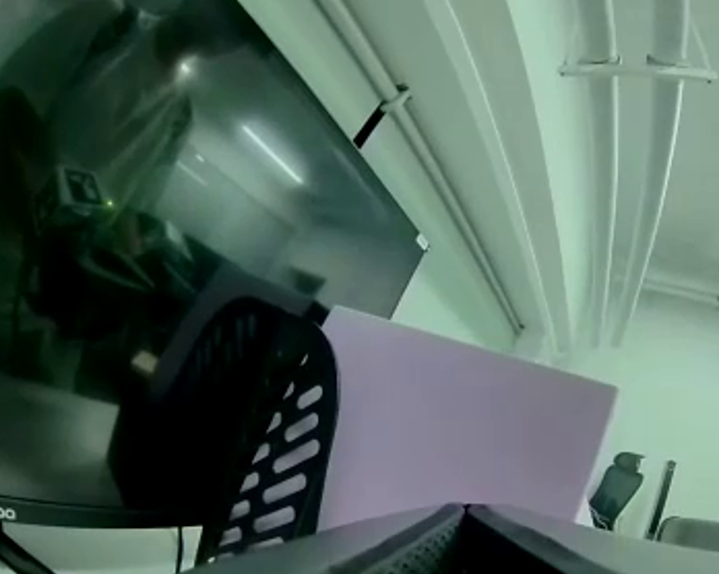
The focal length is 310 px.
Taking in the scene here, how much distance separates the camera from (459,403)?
16.9cm

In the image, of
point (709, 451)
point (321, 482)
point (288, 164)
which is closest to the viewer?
point (321, 482)

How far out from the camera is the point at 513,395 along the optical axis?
6.04 inches

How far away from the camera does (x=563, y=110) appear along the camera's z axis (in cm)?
94.3

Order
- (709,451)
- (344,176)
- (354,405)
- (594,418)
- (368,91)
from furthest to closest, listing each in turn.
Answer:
(709,451) > (368,91) > (344,176) > (354,405) > (594,418)

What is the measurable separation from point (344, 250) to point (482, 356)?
0.171 m

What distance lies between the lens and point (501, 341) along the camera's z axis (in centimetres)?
180.7

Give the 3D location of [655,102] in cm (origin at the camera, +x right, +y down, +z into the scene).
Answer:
(76.8, -59.4, 58.8)

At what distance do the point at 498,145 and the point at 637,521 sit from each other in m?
2.917

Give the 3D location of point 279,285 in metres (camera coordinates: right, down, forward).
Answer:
(-0.064, -0.002, 0.263)

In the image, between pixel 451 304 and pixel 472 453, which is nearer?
pixel 472 453

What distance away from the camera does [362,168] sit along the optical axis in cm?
29.9

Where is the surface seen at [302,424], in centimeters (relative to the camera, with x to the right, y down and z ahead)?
(-4.1, 8.8, 19.9)

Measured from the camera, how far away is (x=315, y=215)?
27.4 cm

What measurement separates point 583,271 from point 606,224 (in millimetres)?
843

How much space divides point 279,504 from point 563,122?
1.357 metres

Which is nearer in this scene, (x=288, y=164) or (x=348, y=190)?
(x=288, y=164)

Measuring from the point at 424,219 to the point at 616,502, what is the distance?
7.612ft

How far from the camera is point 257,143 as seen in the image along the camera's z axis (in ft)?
0.750

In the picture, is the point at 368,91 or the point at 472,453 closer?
the point at 472,453

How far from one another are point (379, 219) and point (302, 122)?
11.9cm

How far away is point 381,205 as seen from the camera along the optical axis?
12.79 inches

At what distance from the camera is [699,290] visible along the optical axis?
173.1cm
